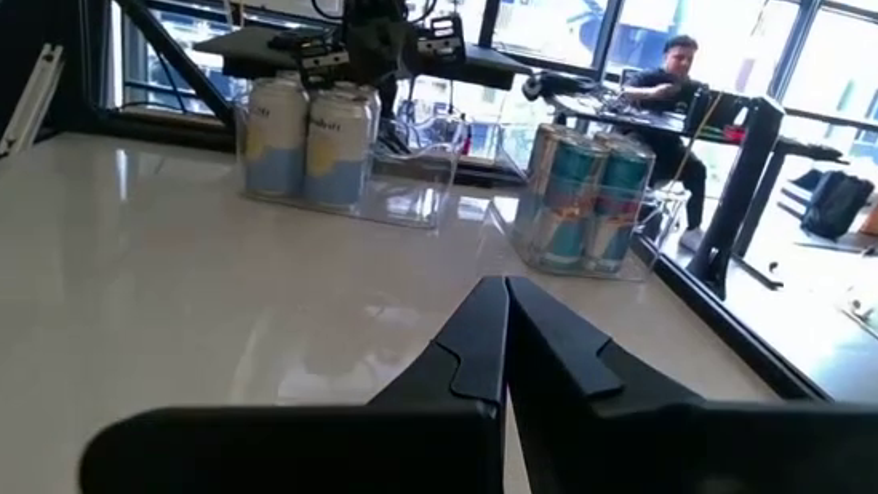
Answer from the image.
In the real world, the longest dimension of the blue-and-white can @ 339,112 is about 13.5 centimetres.
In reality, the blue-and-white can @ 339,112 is 6.8 centimetres wide.
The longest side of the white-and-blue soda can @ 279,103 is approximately 12.9 centimetres.
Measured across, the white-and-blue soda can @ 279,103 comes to 6.5 centimetres.
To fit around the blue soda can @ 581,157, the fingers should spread 4.8 centimetres.
